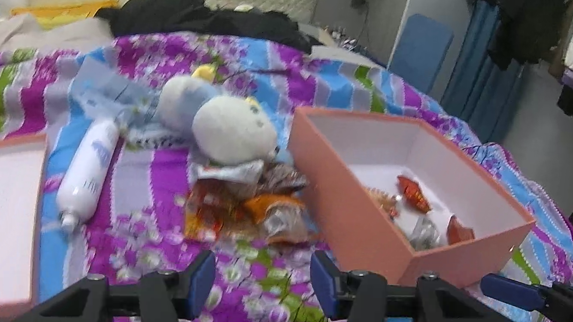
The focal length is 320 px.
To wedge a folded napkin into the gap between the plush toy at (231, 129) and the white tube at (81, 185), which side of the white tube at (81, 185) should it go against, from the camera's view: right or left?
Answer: right
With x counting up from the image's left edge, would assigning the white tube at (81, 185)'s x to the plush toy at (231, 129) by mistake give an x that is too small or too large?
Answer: too small
